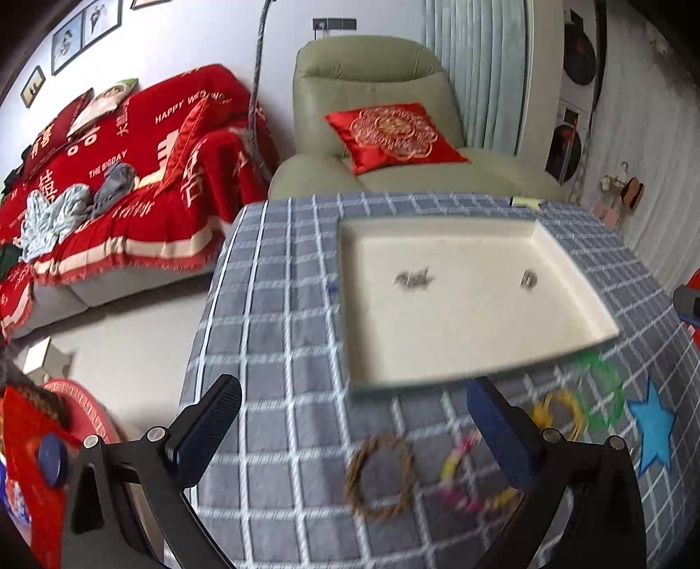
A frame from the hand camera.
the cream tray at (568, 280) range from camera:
26.3 centimetres
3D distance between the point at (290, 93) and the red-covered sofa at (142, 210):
101.9 centimetres
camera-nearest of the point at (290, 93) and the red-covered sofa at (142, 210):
the red-covered sofa at (142, 210)
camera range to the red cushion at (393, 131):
78.8 centimetres
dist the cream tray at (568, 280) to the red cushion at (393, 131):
77.1 centimetres
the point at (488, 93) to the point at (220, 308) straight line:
134.6 centimetres
